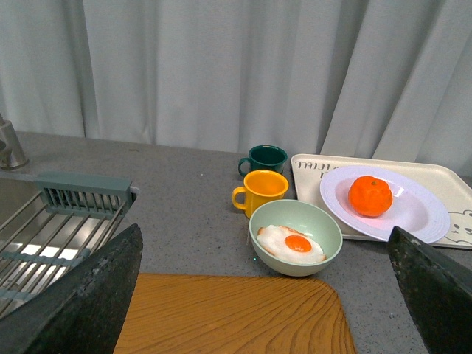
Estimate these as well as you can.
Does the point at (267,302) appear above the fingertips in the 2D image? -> No.
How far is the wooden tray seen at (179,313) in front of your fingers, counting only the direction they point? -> Roughly 0.148m.
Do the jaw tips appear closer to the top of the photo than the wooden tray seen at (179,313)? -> Yes.
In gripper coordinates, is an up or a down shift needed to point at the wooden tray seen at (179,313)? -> Down.
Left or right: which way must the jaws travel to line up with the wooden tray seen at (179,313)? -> Left.
